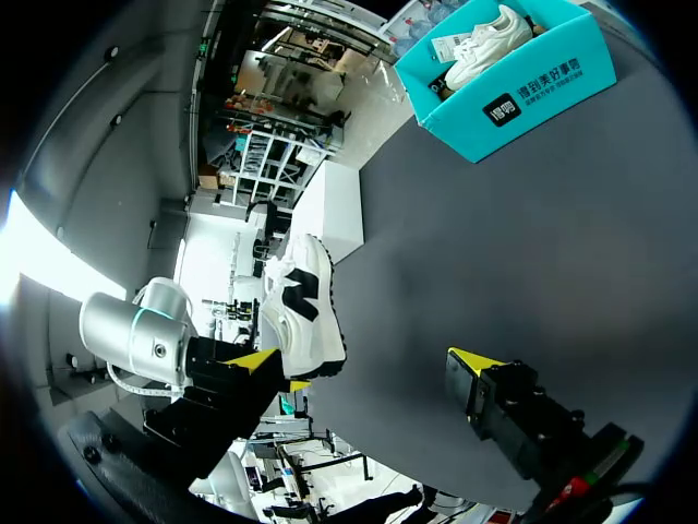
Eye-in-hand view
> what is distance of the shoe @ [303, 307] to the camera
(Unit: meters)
0.346m
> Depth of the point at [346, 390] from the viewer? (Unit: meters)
0.694m
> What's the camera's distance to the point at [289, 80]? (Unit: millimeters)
3746mm
